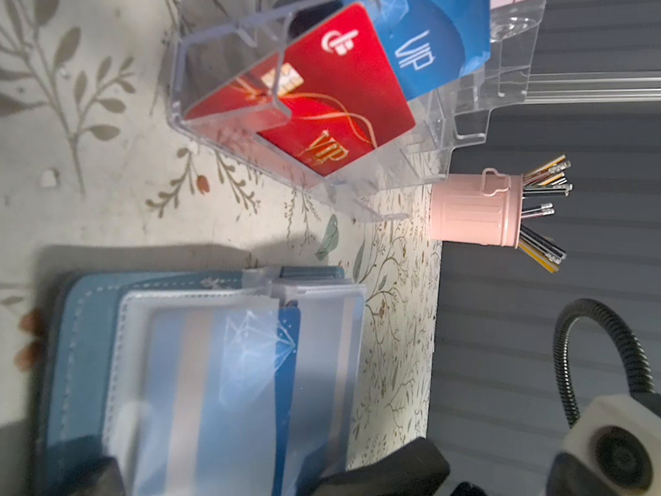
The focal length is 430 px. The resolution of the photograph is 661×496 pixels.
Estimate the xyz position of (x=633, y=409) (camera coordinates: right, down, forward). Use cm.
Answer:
(11.3, 5.6, 16.1)

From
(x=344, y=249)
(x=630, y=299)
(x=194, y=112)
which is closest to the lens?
(x=194, y=112)

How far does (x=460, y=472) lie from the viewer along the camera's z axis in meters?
0.762

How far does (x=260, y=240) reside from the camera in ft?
0.542

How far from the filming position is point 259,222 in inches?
6.46

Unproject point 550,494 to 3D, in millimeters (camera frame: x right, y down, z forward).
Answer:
(48, 50, 95)

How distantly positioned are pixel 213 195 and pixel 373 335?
0.240 metres

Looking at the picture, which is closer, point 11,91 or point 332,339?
point 11,91

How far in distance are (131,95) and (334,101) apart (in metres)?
0.060

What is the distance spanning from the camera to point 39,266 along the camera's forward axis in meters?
0.085

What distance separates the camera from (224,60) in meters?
0.109

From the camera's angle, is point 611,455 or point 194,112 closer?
point 194,112

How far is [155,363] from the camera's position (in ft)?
0.329

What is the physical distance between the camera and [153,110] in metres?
0.109

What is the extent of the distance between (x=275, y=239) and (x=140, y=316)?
0.275 ft

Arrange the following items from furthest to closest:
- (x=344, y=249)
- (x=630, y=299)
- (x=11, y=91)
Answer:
(x=630, y=299) > (x=344, y=249) > (x=11, y=91)

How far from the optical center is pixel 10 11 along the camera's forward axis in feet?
0.247

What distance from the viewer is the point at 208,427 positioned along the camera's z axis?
0.117m

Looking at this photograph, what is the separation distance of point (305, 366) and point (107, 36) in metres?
0.114

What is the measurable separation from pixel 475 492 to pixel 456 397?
1.975ft

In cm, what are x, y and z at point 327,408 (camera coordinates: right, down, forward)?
(-0.1, 6.1, 17.7)

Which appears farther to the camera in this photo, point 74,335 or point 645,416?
point 645,416

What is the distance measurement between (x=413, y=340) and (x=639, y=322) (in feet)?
1.435
